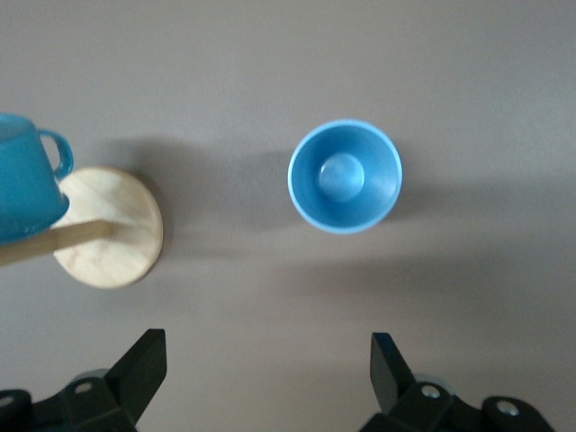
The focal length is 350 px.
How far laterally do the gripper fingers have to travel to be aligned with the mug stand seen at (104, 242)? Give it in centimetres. About 19 centimetres to the left, I think.
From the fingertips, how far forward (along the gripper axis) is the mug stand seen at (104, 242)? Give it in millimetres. Close to 207 millimetres.
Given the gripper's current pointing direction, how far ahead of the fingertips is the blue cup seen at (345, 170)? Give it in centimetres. 19 centimetres from the fingertips.
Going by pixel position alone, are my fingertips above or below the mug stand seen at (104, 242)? In the shot, the fingertips are below the mug stand seen at (104, 242).
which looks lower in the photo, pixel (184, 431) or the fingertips Pixel (184, 431) is lower in the photo.
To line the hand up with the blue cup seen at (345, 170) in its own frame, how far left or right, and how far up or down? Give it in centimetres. You'd move 6 centimetres to the right and 9 centimetres up.
